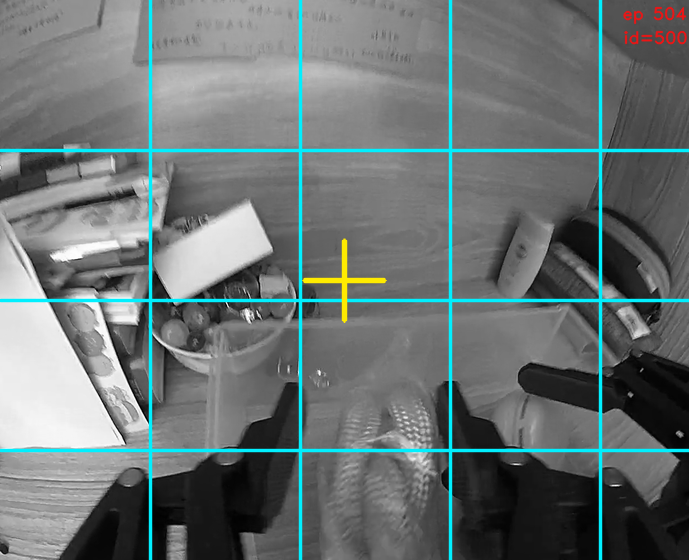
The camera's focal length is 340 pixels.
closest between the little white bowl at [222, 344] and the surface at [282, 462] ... surface at [282, 462]
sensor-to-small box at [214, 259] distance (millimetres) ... 195
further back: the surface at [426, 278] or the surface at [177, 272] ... surface at [426, 278]
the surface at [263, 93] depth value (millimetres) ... 215
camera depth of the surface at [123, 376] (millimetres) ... 162
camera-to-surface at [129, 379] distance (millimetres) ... 171
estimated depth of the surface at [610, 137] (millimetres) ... 331
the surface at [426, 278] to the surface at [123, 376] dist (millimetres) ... 302
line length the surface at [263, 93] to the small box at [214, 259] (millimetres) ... 122
